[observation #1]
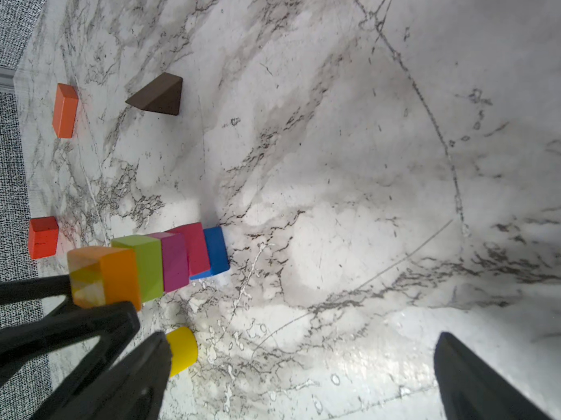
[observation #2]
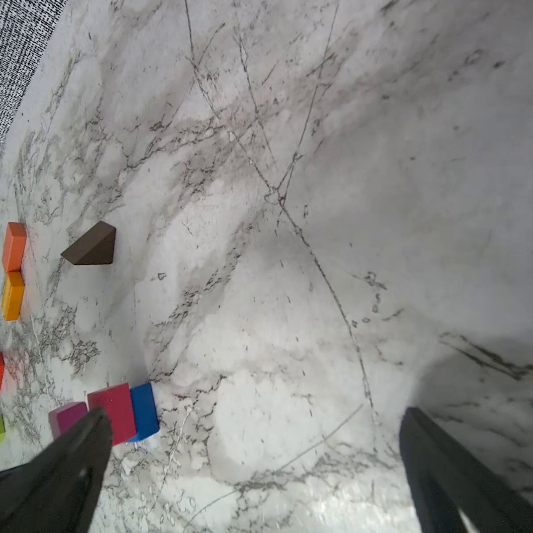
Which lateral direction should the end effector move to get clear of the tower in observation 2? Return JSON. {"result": "right"}
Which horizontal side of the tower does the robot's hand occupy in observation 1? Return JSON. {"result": "right"}
